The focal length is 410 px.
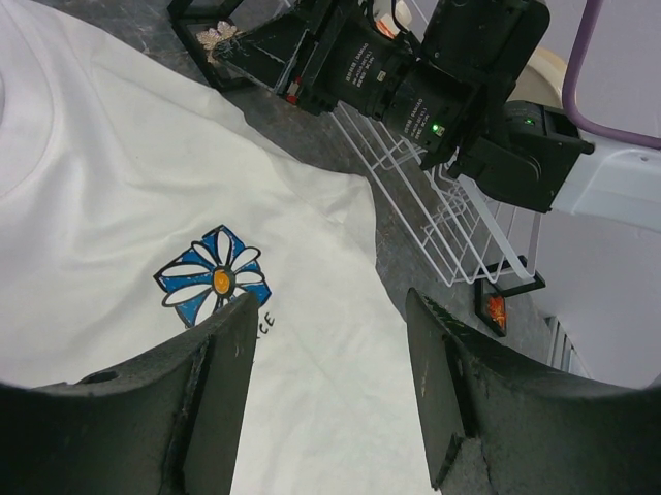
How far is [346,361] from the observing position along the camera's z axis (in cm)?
35.3

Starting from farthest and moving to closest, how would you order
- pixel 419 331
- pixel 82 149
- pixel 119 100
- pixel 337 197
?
pixel 337 197
pixel 119 100
pixel 82 149
pixel 419 331

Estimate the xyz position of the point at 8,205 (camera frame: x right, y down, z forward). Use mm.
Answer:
(-176, -23, 215)

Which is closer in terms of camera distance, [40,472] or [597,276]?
[40,472]

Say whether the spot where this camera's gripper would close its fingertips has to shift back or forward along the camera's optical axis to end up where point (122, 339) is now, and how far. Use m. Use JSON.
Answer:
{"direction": "forward", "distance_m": 0.083}

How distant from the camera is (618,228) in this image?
67.5 cm

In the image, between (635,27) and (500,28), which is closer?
(500,28)

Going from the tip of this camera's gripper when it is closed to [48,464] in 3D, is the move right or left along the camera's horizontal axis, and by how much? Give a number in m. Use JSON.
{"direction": "left", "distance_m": 0.031}

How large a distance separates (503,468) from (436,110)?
0.271 metres

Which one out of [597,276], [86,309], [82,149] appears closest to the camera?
[86,309]

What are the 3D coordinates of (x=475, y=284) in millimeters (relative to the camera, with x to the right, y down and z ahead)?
(204, 51, 593)

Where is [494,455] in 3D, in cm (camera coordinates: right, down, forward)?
(2.7, 3.5, 6.8)

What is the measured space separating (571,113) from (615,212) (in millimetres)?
79

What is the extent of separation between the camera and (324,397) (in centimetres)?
32.3

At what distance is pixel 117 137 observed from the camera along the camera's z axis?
0.850ft

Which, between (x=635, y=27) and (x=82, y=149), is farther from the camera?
(x=635, y=27)

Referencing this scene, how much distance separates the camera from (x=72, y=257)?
0.228 metres

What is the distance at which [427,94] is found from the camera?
0.292m

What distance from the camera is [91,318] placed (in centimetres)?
22.5

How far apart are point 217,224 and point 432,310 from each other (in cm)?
22.0

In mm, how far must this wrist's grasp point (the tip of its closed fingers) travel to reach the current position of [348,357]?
220

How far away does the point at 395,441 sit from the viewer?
1.181 ft

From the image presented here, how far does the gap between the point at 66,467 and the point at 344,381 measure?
30.9 centimetres

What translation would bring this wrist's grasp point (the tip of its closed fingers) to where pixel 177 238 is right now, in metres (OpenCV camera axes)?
(-0.108, -0.026, 0.127)

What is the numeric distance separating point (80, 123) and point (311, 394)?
0.808 ft

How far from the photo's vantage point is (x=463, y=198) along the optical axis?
2.103 feet
